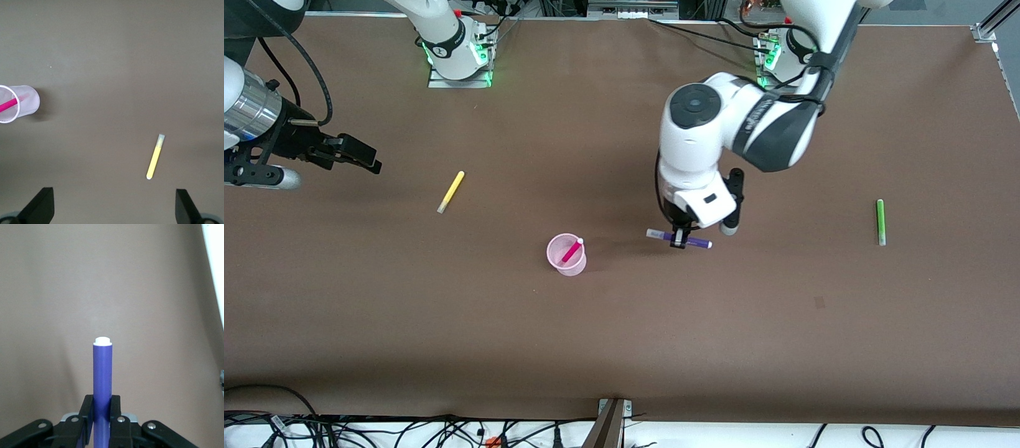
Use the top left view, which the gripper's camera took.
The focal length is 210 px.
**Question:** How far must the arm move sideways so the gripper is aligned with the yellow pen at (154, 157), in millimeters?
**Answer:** 82 mm to the right

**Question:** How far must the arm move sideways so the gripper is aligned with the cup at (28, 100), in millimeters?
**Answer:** 243 mm to the left

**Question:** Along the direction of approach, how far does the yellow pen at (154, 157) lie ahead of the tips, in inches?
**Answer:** around 15.7 in

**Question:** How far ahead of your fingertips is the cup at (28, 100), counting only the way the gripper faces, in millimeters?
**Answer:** around 368 mm

